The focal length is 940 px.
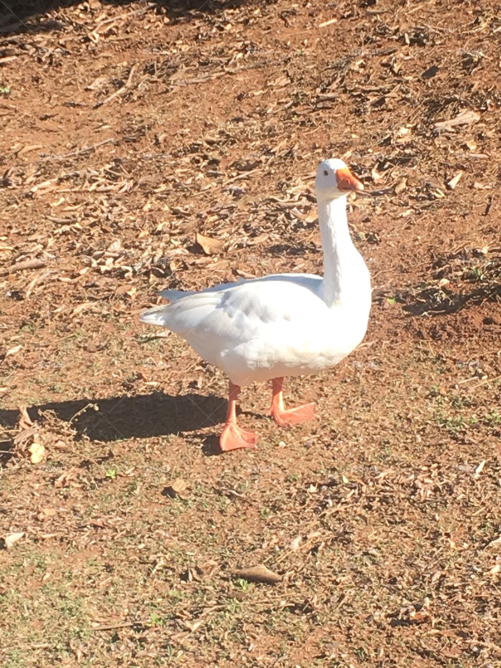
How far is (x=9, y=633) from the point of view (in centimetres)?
486

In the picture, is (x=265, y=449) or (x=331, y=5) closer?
(x=265, y=449)

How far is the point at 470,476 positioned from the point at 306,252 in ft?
10.8

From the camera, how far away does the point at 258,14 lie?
1207cm

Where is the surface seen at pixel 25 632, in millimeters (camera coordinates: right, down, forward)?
(-1164, 1542, 4848)

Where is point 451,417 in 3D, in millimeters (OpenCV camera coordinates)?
(1306, 541, 6090)

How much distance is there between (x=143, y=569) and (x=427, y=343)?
9.22 ft

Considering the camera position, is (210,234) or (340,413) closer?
(340,413)

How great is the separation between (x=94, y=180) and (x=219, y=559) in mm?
5852

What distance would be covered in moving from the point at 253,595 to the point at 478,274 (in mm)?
3492

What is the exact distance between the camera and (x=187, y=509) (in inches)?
222

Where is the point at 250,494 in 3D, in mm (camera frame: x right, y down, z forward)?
(2, 973, 5668)

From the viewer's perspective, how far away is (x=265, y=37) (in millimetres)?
11648

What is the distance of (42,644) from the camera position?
4.75 m

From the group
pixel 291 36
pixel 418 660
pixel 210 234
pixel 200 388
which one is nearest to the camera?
pixel 418 660

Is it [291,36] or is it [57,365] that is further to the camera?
[291,36]

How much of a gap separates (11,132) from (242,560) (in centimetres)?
758

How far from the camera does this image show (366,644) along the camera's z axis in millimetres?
4484

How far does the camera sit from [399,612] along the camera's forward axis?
462 centimetres

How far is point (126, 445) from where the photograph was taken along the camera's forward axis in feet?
20.6

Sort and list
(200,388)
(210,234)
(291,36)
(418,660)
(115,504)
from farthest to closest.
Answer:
(291,36)
(210,234)
(200,388)
(115,504)
(418,660)

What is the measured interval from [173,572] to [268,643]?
2.63ft

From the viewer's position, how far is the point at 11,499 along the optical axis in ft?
19.3
